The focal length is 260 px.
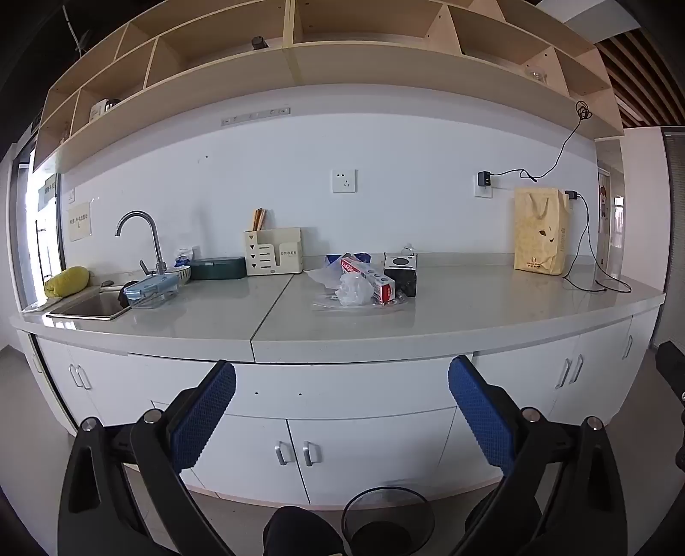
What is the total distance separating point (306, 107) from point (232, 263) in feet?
2.219

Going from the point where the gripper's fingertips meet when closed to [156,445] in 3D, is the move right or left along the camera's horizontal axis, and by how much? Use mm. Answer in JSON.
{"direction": "left", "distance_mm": 53}

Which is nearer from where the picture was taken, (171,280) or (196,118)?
(171,280)

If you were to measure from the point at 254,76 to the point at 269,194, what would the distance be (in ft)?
1.591

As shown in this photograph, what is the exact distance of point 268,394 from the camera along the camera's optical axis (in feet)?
1.659

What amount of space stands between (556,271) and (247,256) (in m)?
1.218

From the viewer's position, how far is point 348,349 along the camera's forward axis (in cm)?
46.6

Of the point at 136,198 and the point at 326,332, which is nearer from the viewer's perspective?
the point at 326,332

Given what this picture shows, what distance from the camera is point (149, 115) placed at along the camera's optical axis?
0.725 metres

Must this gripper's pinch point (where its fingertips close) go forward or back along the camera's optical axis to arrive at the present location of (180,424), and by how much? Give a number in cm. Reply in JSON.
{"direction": "back", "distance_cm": 6.6}

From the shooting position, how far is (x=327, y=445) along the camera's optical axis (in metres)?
0.569

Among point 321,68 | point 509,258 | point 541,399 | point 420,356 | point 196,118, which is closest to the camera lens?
point 420,356

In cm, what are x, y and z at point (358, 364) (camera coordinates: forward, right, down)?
(48.1, 3.1, 15.0)

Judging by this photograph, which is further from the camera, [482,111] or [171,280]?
[482,111]

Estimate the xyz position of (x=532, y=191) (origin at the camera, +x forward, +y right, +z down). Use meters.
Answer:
(0.802, 0.759, -0.371)

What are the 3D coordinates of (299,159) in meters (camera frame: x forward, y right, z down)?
(0.927, -0.163, -0.483)

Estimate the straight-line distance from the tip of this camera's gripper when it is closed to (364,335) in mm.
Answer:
347

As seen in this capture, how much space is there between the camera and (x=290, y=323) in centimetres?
53.3

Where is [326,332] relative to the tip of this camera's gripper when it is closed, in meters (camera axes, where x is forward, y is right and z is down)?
(0.363, -0.028, 0.055)

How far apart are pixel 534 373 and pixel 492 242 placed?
0.672 metres

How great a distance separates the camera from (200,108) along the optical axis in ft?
2.745

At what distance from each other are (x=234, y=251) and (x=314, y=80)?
0.771 metres

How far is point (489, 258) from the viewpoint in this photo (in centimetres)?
103.2

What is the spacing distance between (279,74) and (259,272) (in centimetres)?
76.0

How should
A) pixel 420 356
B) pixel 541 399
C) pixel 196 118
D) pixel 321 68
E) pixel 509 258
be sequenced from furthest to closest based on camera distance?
pixel 509 258
pixel 196 118
pixel 321 68
pixel 541 399
pixel 420 356

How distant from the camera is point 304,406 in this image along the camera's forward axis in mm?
518

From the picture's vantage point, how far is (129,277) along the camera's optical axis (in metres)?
1.036
